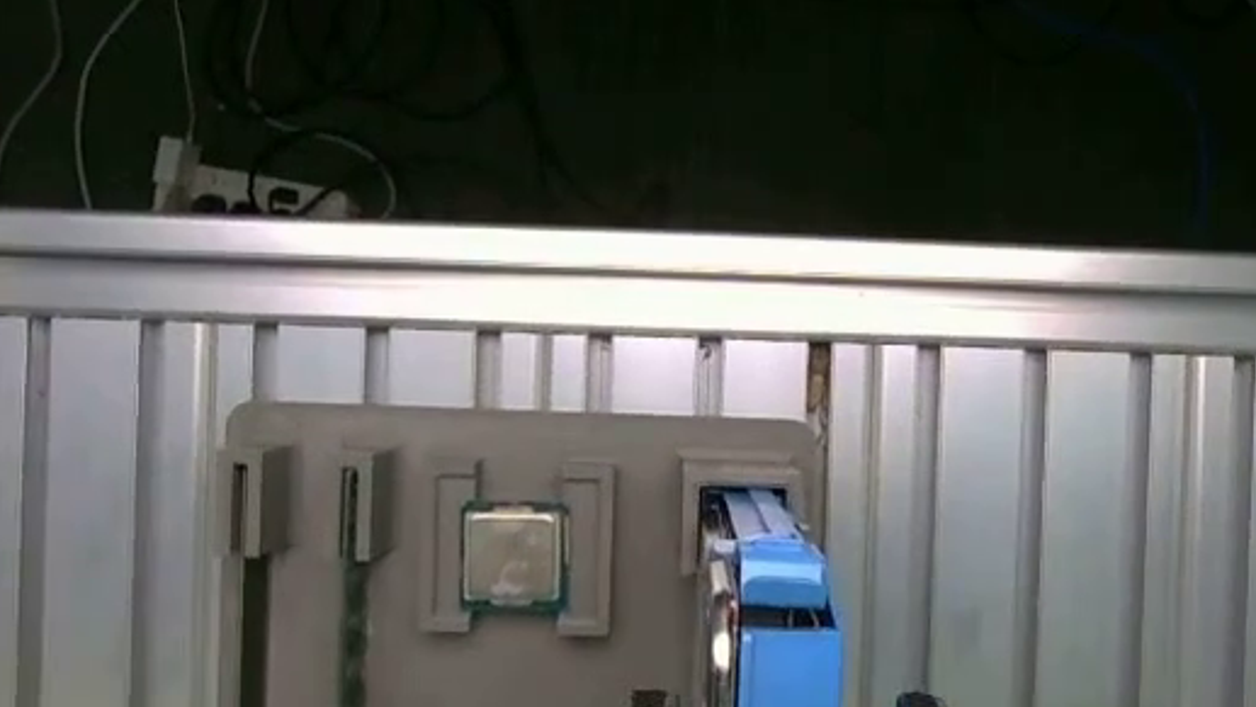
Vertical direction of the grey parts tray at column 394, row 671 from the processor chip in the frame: down
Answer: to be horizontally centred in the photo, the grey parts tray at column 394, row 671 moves right.
